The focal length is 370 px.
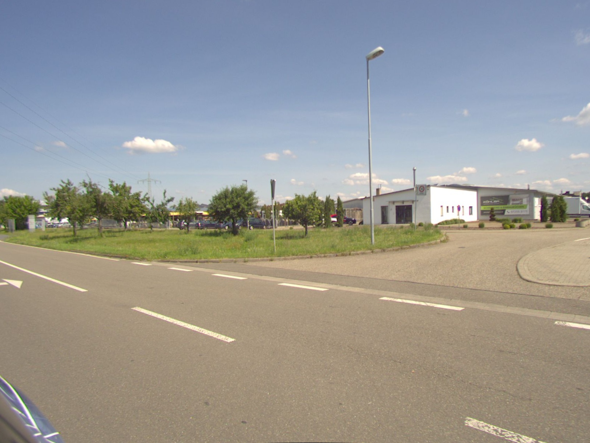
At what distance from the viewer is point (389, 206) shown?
4667 centimetres

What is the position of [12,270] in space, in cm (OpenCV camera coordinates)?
(-1030, 174, 1399)

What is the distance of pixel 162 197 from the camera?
42120mm

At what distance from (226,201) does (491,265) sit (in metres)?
22.5

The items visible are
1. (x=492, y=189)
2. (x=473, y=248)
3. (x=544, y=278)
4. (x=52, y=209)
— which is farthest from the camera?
(x=492, y=189)

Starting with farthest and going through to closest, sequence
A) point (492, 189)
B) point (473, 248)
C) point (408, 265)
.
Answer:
point (492, 189) > point (473, 248) > point (408, 265)

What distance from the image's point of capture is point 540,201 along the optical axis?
5528 centimetres

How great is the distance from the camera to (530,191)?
166 feet

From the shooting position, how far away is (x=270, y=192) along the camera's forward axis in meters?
14.7

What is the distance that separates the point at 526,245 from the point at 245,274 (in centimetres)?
1201

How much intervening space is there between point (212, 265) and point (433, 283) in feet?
27.6

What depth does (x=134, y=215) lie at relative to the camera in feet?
151

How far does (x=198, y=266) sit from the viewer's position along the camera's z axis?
13896 millimetres

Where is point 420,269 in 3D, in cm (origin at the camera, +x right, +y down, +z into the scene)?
(367, 136, 1054)

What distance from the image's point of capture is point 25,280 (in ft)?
36.9

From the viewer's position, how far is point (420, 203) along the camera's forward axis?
43.8m

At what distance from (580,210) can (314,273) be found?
2400 inches

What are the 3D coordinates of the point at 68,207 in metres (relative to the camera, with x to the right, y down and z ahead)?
(-22.93, -1.41, 38.57)

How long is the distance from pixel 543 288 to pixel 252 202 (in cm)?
2319

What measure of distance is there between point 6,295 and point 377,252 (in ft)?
37.4

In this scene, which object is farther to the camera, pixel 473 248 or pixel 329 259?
pixel 473 248

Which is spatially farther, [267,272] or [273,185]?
[273,185]

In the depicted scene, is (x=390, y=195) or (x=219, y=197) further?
(x=390, y=195)
